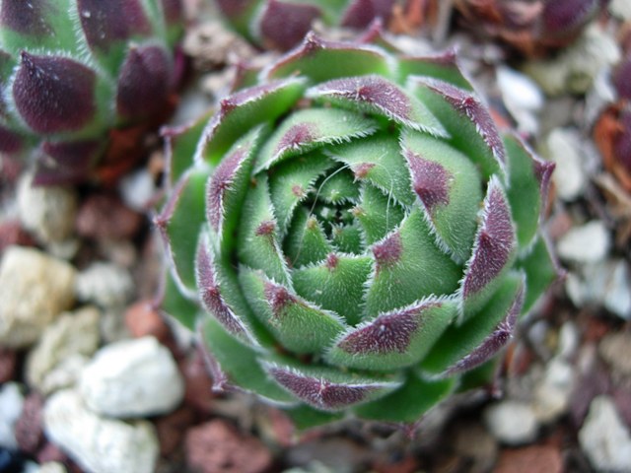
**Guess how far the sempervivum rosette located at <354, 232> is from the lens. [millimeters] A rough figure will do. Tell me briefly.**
Close to 122 mm.

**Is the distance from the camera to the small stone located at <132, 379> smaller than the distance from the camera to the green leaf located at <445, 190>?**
no

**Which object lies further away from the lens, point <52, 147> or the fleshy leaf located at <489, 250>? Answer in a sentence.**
I'd go with point <52, 147>.

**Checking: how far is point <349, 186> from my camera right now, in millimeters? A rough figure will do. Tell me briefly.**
124 mm from the camera.

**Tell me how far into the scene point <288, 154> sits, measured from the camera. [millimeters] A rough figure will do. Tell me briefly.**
Maybe 124 mm.

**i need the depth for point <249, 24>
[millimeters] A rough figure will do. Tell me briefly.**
Somewhere near 152 mm.

